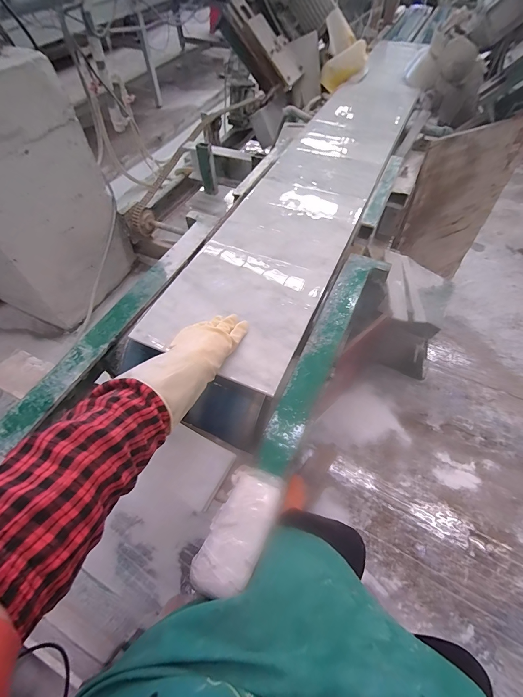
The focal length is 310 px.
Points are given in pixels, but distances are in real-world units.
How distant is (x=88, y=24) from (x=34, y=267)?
126.9 centimetres

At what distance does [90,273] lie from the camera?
1.44m

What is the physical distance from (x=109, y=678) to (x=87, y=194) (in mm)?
1531

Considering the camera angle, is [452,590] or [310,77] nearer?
[452,590]

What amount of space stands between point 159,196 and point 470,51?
1.54 metres

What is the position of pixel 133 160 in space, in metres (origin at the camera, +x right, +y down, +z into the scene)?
(-0.948, -1.388, 2.282)

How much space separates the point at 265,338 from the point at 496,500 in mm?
1093

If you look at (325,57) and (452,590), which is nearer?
(452,590)

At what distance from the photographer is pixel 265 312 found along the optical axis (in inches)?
24.23

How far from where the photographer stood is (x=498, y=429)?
119.8 centimetres

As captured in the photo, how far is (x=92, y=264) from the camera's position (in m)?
1.45

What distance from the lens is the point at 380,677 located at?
0.36m

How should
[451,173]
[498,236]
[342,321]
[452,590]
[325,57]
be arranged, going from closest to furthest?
[342,321]
[452,590]
[451,173]
[325,57]
[498,236]

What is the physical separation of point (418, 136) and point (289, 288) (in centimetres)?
85.6

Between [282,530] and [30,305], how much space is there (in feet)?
4.86

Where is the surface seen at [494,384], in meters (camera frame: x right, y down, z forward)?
(0.998, 0.152, 1.324)

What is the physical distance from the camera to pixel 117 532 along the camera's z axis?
105.5cm

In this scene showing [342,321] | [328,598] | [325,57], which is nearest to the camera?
[328,598]

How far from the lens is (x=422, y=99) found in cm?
115.2

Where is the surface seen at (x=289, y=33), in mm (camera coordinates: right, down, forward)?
(110, -1233, 1212)

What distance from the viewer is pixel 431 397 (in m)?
1.28

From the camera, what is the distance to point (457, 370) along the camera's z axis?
1.34 m
